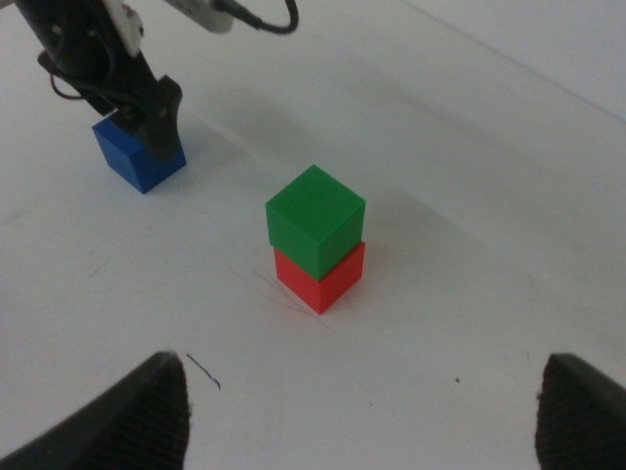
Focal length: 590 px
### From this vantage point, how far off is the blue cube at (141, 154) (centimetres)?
Estimated at 50.9 cm.

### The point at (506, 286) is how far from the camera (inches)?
Looks like 19.2 in.

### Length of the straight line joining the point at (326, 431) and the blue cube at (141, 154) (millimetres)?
About 274 mm apart.

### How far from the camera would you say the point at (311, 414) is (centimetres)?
Around 43.0 cm.

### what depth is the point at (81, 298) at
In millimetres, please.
The point at (81, 298) sits about 481 mm away.

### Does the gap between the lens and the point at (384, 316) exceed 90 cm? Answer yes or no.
no

